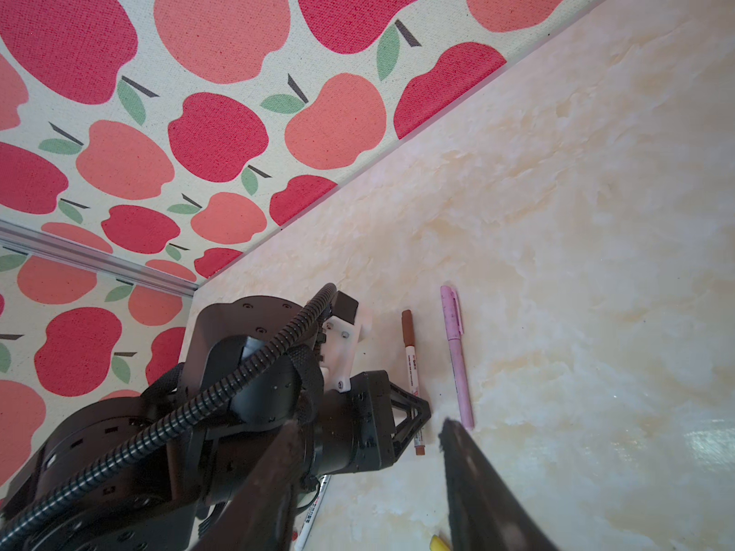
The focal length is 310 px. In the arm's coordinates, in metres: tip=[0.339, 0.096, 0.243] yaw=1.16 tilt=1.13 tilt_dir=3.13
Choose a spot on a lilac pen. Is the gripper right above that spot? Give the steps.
Lilac pen: at (449, 297)
Spot straight below the gripper: (549, 443)
Error right in the picture ≈ -0.062 m
Error up in the picture ≈ 0.134 m
Picture right, in the arm's axes = (cos(yaw), sin(yaw)) = (cos(1.16), sin(1.16)) = (0.399, 0.917)
Picture up, in the arm's axes = (-sin(yaw), cos(yaw)) = (-0.917, 0.399)
Move = error right × picture right + error up × picture up = -0.062 × (0.399, 0.917) + 0.134 × (-0.917, 0.399) = (-0.148, -0.003) m
Goal = tip + move = (0.339, 0.096) + (-0.148, -0.003) = (0.191, 0.093) m
Length of the move = √((-0.148)² + (-0.003)²) = 0.148 m
Lined up (within 0.02 m)? 0.148 ≥ 0.02, so no
